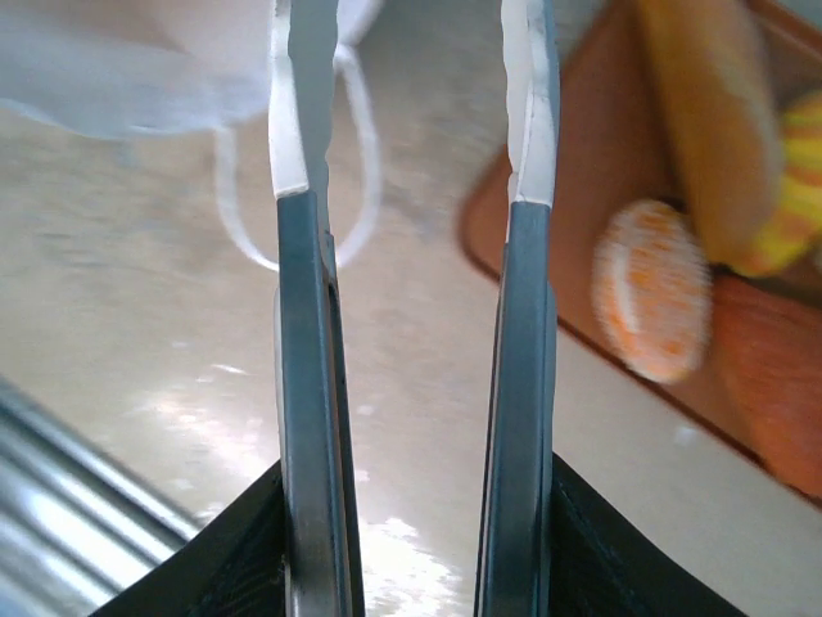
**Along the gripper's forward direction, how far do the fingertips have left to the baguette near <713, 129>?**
22.8 centimeters

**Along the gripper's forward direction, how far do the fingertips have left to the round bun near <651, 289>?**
19.4 centimeters

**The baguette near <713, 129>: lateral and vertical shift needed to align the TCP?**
right 16.6 centimeters / up 3.1 centimeters

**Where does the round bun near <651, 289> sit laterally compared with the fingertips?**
right 13.5 centimeters

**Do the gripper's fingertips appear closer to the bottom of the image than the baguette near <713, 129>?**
yes

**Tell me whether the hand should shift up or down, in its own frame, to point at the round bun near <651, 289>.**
down

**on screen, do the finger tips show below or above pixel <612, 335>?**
below

